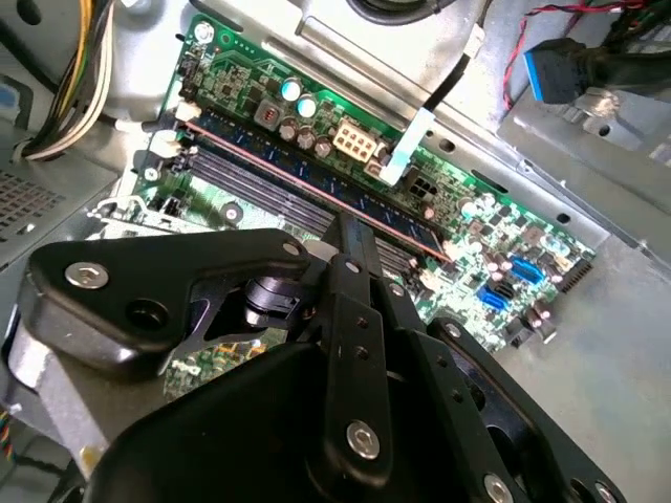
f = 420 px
Measured in 3D, the distance from the point at [223, 390] to the point at [107, 169] is 19 centimetres.
The vector from the point at [174, 178] to the point at [439, 46] has a length of 14 centimetres.
The point at [343, 283] sits 11 centimetres from the camera.
The point at [174, 178] appears at a camera distance of 21 centimetres.
The distance from the camera to the point at [439, 46] is 19 centimetres.
Of the point at [223, 390] and the point at [107, 169], the more distant from the viewpoint is the point at [107, 169].
The point at [471, 465] lies at a distance from the point at [343, 283] of about 5 centimetres.
